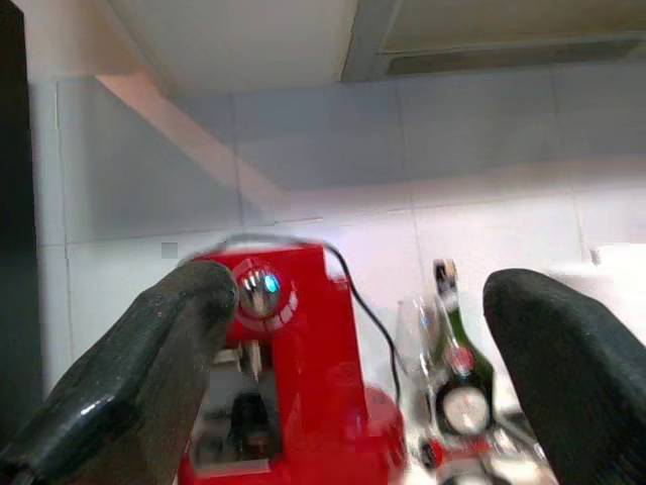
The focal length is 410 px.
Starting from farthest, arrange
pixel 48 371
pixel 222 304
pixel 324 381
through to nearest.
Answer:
pixel 48 371
pixel 324 381
pixel 222 304

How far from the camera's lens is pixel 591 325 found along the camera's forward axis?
0.07 m

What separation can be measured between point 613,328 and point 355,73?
0.69 metres

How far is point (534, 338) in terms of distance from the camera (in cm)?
7.9

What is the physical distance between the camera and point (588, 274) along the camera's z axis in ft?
1.61

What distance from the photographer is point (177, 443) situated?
7.1 cm

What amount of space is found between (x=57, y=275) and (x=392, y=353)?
0.54m

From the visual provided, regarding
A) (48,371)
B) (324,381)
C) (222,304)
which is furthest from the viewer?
(48,371)

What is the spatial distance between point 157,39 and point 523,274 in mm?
594

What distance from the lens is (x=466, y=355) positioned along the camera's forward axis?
559mm

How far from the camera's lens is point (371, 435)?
453mm

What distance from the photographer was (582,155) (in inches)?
30.49

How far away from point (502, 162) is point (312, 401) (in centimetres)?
55.4

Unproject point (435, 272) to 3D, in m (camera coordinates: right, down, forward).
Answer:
(0.160, 0.043, 0.603)

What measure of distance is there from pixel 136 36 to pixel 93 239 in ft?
1.05

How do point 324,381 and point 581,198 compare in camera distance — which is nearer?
point 324,381

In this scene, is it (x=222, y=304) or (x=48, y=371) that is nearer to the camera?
(x=222, y=304)

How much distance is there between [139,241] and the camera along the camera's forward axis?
0.66 meters

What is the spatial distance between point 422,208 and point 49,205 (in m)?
0.61

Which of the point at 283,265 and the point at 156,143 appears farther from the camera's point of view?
the point at 156,143

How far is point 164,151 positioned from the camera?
2.232 feet

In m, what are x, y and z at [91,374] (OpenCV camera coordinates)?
(-0.034, 0.019, 0.059)

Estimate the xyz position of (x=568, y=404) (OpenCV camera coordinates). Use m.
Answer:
(0.041, 0.027, 0.069)
